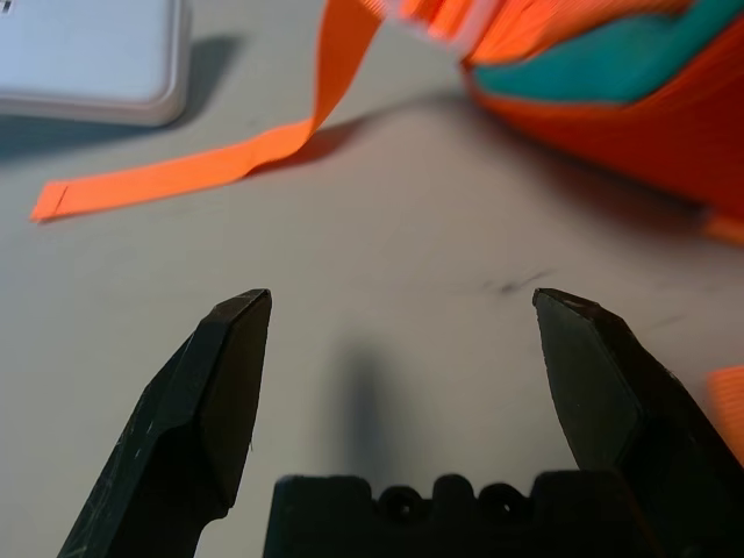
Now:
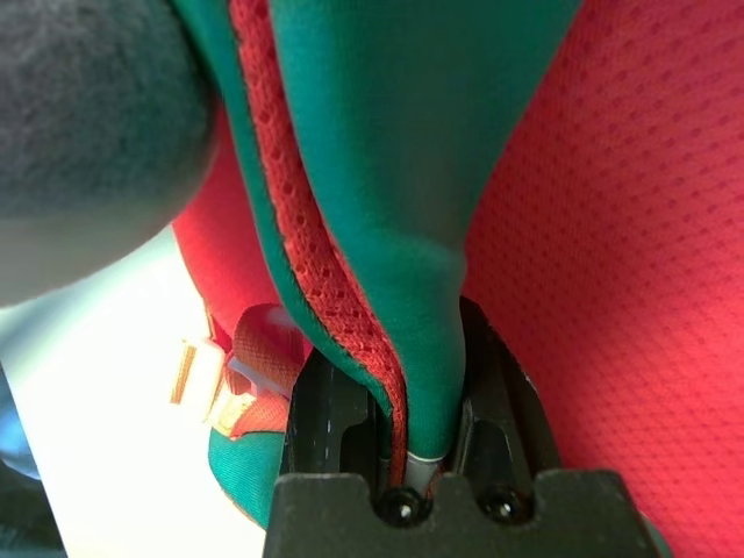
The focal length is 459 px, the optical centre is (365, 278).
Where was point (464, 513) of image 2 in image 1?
on the gripper
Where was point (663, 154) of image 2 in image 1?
out of view
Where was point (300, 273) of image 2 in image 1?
moved
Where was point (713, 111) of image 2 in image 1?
out of view
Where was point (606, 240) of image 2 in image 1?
out of view
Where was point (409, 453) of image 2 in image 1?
out of view
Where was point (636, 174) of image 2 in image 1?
out of view
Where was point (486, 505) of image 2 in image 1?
on the gripper
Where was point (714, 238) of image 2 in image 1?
out of view
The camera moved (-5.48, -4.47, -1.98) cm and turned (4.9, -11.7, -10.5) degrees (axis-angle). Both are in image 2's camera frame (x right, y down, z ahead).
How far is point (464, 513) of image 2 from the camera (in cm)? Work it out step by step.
Match in image 1: it moves with the camera, so can't triangulate
Depth ≈ 6.0 cm
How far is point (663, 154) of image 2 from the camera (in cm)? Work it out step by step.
Match in image 1: out of view, so can't triangulate
Depth ≈ 9.2 cm
